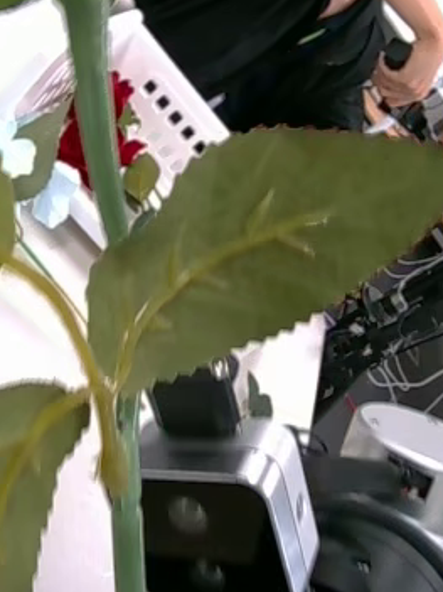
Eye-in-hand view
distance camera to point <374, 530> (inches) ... 9.2
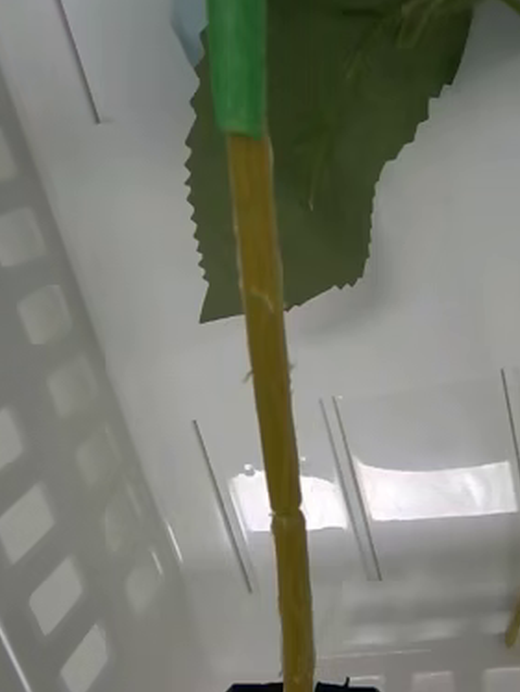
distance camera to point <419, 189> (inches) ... 8.4
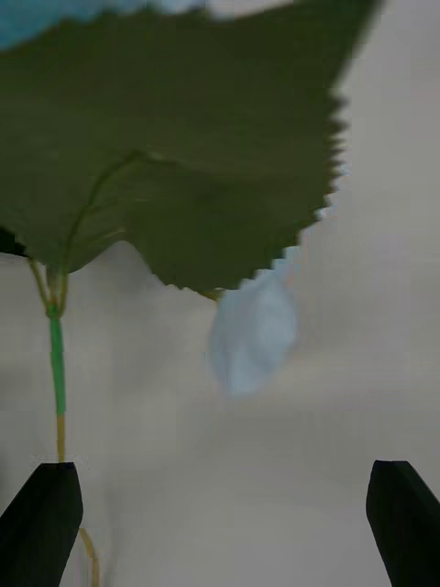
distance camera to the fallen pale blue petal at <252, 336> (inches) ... 3.5
